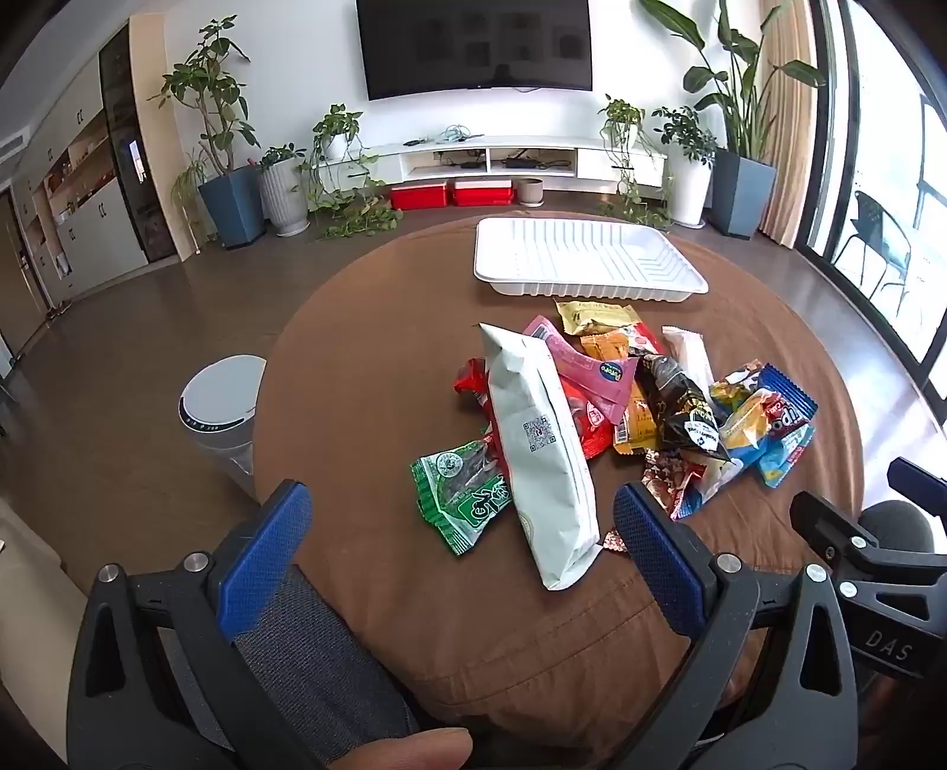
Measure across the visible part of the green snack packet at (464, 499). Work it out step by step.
Physical size ≈ 5.9 cm
Edge pixels: (441, 453), (481, 533)
Size in pixels = sqrt((481 - 441)^2 + (533 - 453)^2) = 89 px
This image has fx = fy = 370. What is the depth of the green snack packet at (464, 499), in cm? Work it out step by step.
Depth = focal length * physical size / size in pixels = 370 * 5.9 / 89 = 24.5 cm
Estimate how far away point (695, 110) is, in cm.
152.6
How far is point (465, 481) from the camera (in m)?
0.232
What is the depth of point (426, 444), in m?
0.288
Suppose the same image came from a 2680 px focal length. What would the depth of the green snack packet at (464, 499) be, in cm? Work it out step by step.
Depth = focal length * physical size / size in pixels = 2680 * 5.9 / 89 = 177.7 cm
